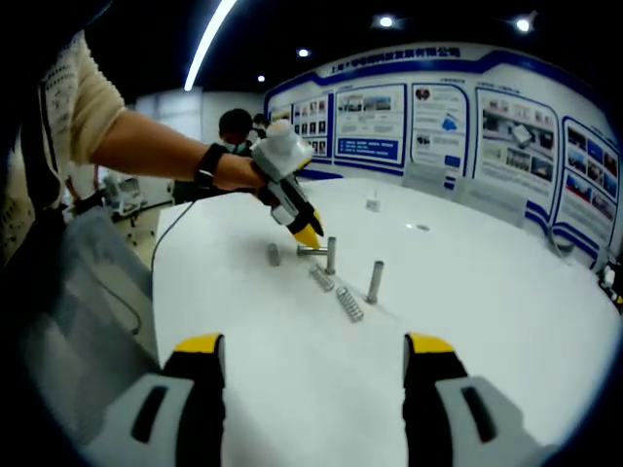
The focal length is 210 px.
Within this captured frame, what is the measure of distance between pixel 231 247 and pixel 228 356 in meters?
0.24

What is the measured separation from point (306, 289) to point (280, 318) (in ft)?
0.20

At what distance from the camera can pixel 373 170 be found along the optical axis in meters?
2.48

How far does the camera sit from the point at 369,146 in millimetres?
2386

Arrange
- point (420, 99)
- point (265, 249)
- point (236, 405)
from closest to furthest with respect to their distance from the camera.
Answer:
point (236, 405), point (265, 249), point (420, 99)

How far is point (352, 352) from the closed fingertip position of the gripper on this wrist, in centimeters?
8.0

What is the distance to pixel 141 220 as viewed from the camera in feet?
9.00

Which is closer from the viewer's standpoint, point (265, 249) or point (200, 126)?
point (265, 249)

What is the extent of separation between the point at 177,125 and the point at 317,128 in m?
3.01

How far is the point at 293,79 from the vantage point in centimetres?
303.8

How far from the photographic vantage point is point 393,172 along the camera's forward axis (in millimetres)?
2250

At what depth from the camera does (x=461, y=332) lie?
185mm

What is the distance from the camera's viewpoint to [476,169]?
1442 mm

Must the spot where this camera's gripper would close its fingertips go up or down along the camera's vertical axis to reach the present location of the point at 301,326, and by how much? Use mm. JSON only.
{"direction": "down", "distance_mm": 32}

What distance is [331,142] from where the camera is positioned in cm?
287.4

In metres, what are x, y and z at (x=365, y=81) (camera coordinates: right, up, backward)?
(0.662, 2.092, -2.018)

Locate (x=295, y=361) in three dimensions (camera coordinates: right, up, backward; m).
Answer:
(-0.018, -0.114, -0.169)

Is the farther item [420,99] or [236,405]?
[420,99]

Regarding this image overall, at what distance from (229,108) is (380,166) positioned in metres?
3.68

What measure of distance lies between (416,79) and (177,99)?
441.1 centimetres

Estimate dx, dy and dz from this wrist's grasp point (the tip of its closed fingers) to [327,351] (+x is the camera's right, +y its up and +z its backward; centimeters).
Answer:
(0.8, -4.8, -5.5)

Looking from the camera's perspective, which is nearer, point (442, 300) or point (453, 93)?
point (442, 300)

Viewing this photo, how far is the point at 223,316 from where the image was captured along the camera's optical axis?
0.700 feet

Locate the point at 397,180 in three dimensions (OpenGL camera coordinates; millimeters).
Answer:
(992, 723, -2241)

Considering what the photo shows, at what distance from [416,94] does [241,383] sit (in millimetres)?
2572

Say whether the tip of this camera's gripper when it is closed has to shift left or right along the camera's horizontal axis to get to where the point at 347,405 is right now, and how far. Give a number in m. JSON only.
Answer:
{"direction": "right", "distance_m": 0.022}

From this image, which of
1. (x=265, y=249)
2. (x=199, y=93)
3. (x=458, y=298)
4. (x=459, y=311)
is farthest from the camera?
(x=199, y=93)
